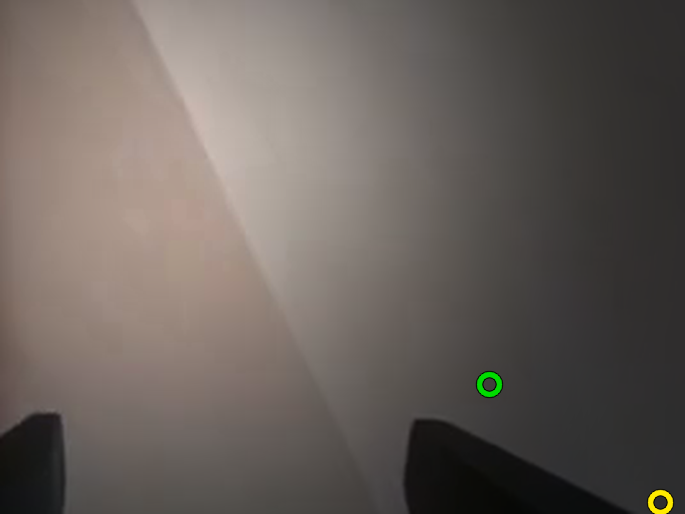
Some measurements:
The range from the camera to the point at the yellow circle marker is 16.0 centimetres.
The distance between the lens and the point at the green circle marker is 15.4 centimetres.
